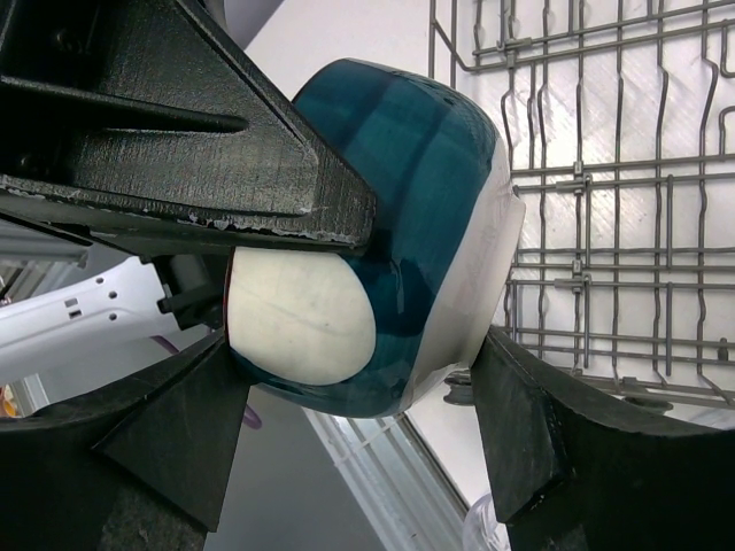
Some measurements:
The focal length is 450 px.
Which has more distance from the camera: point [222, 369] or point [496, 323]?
Point [496, 323].
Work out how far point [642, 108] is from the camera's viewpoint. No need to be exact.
14 inches.
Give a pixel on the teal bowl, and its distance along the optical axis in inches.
[424, 172], 4 inches
